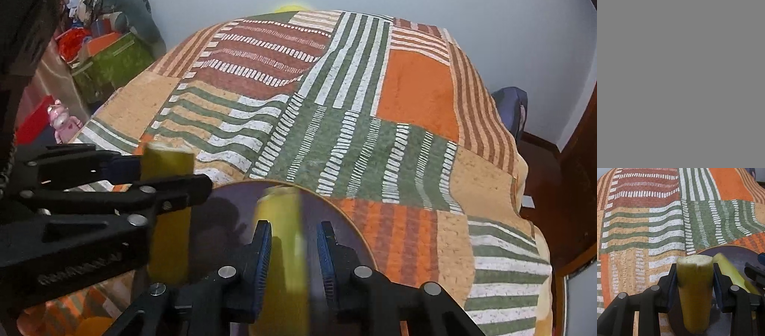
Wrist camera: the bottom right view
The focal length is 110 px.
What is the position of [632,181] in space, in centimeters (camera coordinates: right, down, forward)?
(-13.4, -17.4, 23.5)

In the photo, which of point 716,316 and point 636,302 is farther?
point 716,316

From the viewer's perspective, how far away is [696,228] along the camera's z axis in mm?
233

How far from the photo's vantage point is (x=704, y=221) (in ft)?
0.784

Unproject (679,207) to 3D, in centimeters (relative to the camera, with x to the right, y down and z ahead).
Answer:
(-0.4, -9.2, 22.5)

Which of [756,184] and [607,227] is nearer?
[607,227]

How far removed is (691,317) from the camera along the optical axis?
118mm

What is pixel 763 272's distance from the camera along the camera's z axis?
10.2cm

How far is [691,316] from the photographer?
0.116m

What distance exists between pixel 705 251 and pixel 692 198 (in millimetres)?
150

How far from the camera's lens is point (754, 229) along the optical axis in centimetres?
22.5

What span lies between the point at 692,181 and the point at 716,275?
0.276 metres

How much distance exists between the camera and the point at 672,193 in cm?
24.9

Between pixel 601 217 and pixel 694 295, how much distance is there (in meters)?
0.262

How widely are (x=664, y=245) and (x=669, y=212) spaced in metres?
0.075

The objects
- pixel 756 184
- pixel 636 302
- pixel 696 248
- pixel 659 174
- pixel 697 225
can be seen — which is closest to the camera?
pixel 636 302

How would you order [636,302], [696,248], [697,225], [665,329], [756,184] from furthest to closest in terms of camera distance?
[756,184] > [697,225] > [696,248] > [665,329] > [636,302]

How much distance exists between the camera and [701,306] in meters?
0.111

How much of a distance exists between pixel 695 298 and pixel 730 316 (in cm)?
9.1

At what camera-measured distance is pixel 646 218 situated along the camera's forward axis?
9.03 inches

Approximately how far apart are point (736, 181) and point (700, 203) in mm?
168

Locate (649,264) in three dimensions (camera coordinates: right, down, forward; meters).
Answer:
(-0.056, 0.023, 0.195)

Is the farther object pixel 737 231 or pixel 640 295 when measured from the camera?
pixel 737 231
